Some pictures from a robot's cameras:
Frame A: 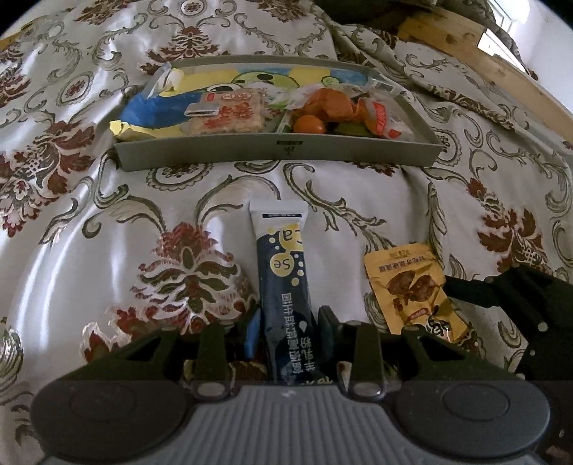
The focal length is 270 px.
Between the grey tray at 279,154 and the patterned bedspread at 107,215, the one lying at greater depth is the grey tray.
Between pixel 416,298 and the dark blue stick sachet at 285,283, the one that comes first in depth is the dark blue stick sachet at 285,283.
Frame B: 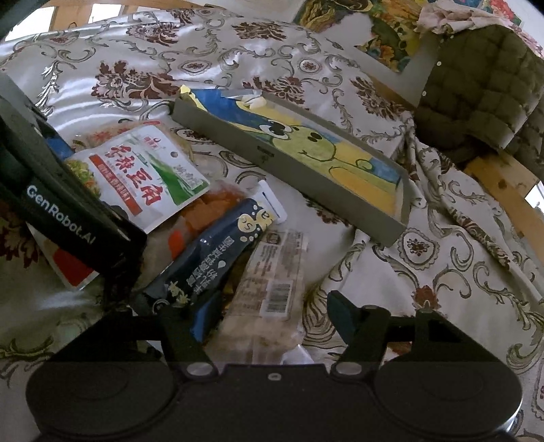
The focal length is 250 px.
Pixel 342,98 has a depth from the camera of 56.5 cm.
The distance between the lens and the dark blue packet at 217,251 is 17.4 cm.
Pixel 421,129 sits 68.1 cm from the camera.
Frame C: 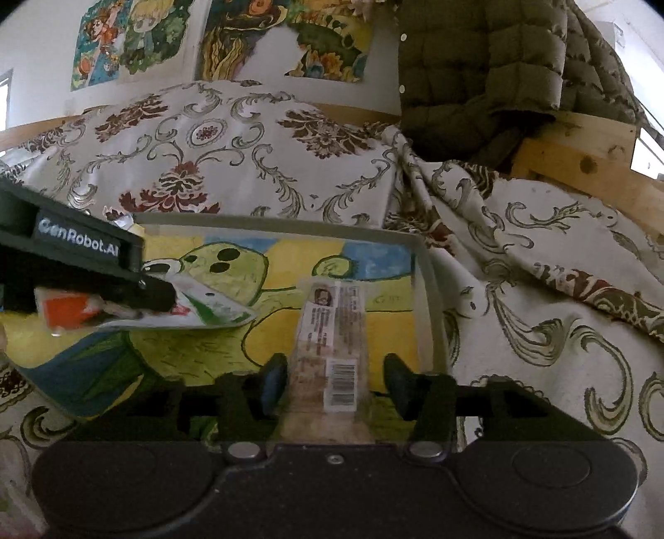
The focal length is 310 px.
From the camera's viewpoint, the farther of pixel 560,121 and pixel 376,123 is pixel 376,123.
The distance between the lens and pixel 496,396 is 7.4 cm.
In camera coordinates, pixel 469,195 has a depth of 34.6 cm.
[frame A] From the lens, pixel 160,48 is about 32.3 cm away.
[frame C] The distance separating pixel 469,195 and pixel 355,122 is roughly 56.0 cm.
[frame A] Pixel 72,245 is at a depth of 14.4 cm.
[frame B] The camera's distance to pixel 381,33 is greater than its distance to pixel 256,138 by 48.0 cm.
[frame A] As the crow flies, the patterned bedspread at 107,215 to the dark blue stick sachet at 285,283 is 14.8 cm.
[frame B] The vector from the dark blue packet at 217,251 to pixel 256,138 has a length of 16.7 cm.
